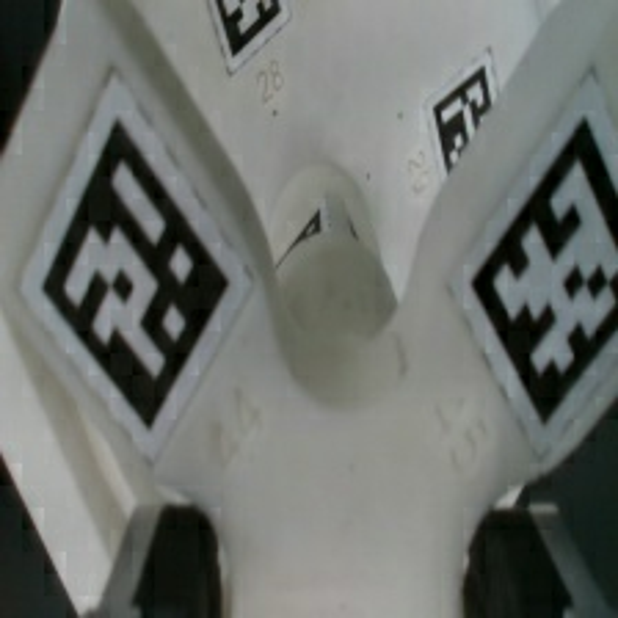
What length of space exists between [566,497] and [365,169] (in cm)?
13.5

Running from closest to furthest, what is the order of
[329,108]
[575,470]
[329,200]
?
[329,200], [329,108], [575,470]

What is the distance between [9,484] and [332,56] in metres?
0.175

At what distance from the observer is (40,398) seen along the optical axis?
0.164 meters

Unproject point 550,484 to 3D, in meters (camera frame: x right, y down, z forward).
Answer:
(0.112, 0.048, 0.207)

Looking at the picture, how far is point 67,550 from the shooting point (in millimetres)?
175

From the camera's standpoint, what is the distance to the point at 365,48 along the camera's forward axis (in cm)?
16.1

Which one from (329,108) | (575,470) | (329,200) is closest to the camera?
(329,200)

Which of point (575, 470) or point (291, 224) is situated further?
point (575, 470)

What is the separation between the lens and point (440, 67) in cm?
16.3

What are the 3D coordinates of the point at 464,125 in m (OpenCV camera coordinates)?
(0.058, -0.038, 0.167)

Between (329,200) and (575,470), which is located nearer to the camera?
(329,200)

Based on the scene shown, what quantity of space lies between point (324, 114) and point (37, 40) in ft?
0.346

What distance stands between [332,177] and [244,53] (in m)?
0.041

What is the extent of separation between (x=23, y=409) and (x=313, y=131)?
12.3 centimetres

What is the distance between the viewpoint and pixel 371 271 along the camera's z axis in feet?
0.337

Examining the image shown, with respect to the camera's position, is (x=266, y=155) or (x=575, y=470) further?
(x=575, y=470)

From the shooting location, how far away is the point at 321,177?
16.3cm

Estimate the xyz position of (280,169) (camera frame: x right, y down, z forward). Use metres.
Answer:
(-0.013, -0.029, 0.168)

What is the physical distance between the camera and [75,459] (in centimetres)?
17.1

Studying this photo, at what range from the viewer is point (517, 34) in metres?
0.160

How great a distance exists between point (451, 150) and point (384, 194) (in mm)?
27

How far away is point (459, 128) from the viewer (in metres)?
0.167
